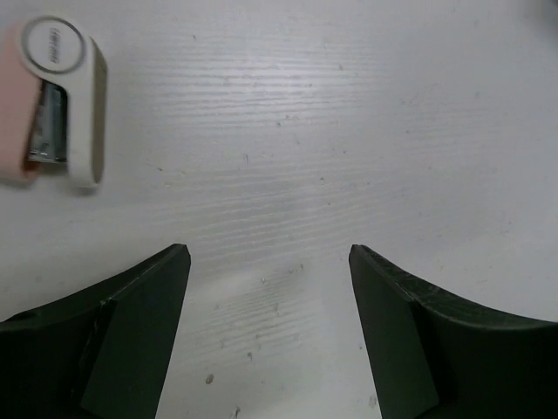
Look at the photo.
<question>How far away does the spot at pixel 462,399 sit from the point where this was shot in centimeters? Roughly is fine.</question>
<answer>6 cm.</answer>
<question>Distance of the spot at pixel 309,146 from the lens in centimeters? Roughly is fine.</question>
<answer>Depth: 19 cm.</answer>
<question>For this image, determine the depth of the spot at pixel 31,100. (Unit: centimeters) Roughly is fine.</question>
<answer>Somewhere near 13 cm.</answer>
